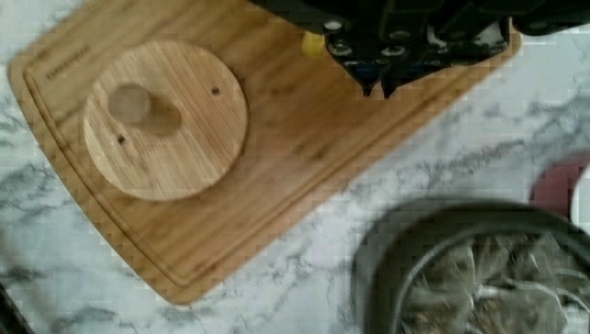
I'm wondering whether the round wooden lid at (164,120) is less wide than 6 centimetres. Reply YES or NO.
NO

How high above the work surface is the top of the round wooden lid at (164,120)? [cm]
About 10.9 centimetres

